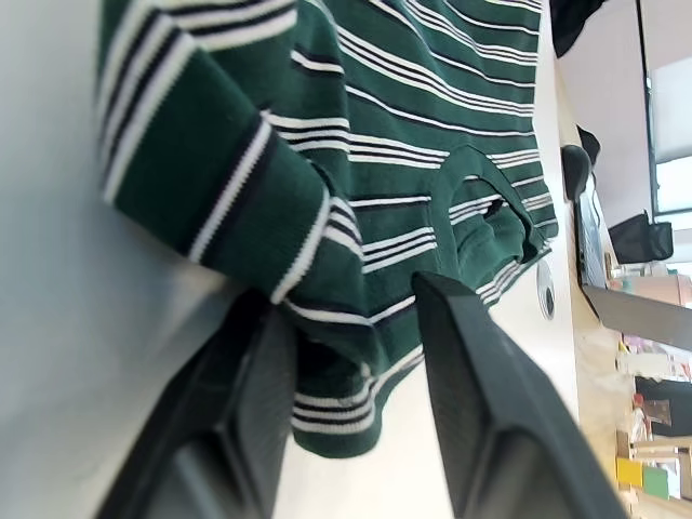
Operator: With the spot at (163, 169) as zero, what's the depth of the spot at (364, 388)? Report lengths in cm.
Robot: 2.4 cm.
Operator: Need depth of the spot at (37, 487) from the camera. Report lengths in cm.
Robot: 6.5 cm.
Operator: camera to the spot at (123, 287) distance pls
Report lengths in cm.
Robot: 7.5 cm.
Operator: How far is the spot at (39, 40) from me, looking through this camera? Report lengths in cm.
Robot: 7.1 cm.
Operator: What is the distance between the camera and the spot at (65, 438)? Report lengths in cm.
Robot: 6.9 cm.
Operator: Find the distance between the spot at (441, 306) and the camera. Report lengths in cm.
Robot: 7.1 cm.
